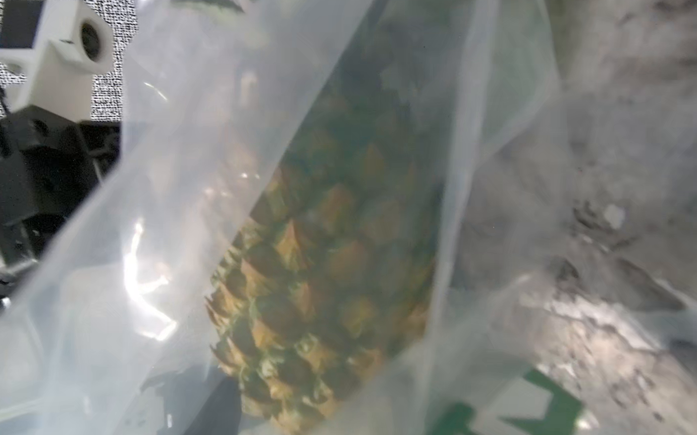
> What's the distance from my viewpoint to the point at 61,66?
Around 16.8 cm.
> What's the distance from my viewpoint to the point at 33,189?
Around 12.9 cm.
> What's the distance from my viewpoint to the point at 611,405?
Around 10.3 cm.
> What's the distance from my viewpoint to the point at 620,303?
Around 9.7 cm.
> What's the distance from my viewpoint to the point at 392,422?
Around 8.9 cm.
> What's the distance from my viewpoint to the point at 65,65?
Around 17.0 cm.
